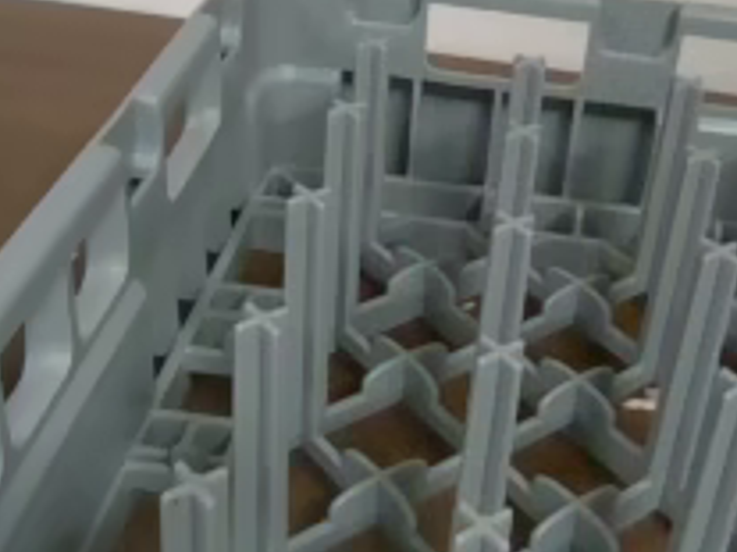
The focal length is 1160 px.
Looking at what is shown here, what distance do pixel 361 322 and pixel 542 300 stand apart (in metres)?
0.07

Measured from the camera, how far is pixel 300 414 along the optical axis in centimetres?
34.4

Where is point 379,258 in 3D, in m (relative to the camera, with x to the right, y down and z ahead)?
(0.005, -0.007, 0.411)

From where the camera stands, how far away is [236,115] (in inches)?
16.40

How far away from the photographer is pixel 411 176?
445 millimetres

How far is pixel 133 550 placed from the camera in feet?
1.02

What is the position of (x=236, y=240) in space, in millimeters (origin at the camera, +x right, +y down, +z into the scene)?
(-46, -13, 418)

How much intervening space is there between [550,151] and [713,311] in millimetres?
144

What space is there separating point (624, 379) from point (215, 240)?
14.5cm

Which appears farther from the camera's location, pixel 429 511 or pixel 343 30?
pixel 343 30

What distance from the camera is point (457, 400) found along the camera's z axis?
36.0 cm

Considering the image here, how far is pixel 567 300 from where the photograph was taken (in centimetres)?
39.9

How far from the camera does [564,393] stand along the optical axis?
35.7 centimetres

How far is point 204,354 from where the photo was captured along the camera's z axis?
0.37m

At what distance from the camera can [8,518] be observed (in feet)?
0.83

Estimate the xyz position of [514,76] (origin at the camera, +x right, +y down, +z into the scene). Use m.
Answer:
(0.052, -0.071, 0.405)

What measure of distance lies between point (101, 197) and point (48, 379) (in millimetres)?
46

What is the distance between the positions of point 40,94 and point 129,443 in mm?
266

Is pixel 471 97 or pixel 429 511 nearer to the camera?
pixel 429 511

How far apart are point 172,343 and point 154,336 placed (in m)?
0.02
